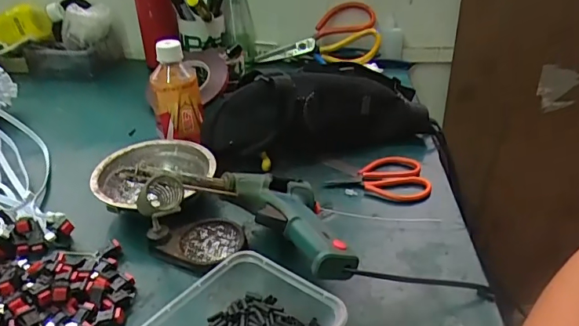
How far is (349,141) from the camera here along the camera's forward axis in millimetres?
577

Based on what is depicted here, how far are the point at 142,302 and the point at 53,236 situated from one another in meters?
0.13

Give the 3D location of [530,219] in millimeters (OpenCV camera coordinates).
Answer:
(445, 103, 856)

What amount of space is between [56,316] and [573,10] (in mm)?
847

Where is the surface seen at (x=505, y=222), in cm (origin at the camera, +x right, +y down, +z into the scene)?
(40.1, 11.1, 86.1)

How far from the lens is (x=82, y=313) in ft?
1.23

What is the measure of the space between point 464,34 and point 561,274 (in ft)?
1.45

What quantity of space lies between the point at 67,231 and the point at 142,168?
0.371 ft

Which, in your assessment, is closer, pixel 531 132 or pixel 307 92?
pixel 307 92

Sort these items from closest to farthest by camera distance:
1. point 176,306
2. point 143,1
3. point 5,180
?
point 176,306 → point 5,180 → point 143,1

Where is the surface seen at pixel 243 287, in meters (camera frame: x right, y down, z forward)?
(-0.039, 0.105, 0.391)

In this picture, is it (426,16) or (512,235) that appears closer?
(426,16)

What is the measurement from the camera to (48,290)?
0.38 m

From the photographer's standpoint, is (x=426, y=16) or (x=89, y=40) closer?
(x=426, y=16)

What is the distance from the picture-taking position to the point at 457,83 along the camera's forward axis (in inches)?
29.51

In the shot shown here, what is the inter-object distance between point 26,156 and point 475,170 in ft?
2.34

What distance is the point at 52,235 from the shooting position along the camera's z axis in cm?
45.5

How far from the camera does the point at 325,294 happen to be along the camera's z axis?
1.153 feet

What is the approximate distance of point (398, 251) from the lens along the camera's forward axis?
17.18 inches

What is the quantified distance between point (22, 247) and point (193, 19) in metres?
0.44

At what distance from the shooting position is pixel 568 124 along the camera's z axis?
77.8 cm

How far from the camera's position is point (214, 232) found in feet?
1.52

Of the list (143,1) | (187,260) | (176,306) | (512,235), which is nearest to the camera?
(176,306)
